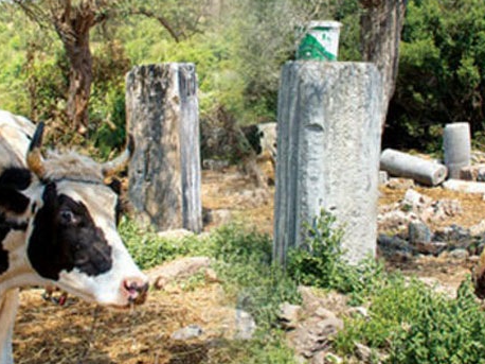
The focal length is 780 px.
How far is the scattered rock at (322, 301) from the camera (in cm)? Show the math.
Edges: (301, 299), (347, 302)
Real span ≈ 36.8 cm
Span in pixels = √((347 − 301)² + (302 − 299)²) = 46 px
Depth = focal length × real span ÷ span in pixels = 780 × 36.8 ÷ 46 = 624.0 cm
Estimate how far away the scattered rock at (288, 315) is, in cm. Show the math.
Edges: (287, 302), (287, 328)
Real span ≈ 19.8 cm
Span in pixels = 328 − 302 = 26 px
Depth = focal length × real span ÷ span in pixels = 780 × 19.8 ÷ 26 = 594.0 cm
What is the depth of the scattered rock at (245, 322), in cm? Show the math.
Edges: (241, 309), (241, 339)
Real span ≈ 22.8 cm
Span in pixels = 339 − 309 = 30 px
Depth = focal length × real span ÷ span in pixels = 780 × 22.8 ÷ 30 = 592.8 cm
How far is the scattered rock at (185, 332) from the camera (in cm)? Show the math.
Edges: (171, 338), (203, 329)
Real span ≈ 26.3 cm
Span in pixels = √((203 − 171)² + (338 − 329)²) = 33 px
Depth = focal length × real span ÷ span in pixels = 780 × 26.3 ÷ 33 = 621.6 cm
